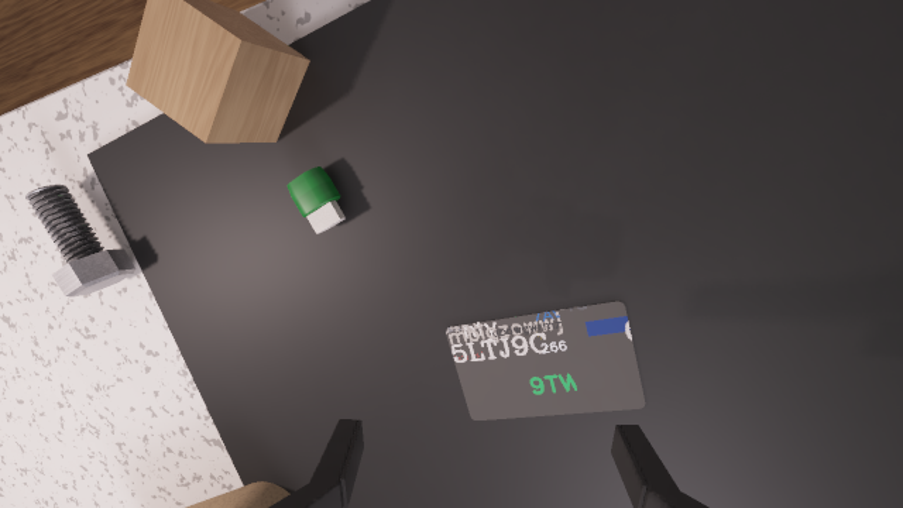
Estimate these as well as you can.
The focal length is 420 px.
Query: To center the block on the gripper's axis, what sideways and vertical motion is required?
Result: 10.5 centimetres left and 11.0 centimetres up to line up with the block.
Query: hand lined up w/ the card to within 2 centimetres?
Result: No.
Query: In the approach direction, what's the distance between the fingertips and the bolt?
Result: Roughly 11.9 centimetres.
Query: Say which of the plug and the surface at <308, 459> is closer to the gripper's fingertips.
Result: That would be the plug.
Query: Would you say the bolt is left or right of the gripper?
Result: Left, no doubt.
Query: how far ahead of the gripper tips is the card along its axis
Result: That'd be 6.5 centimetres.
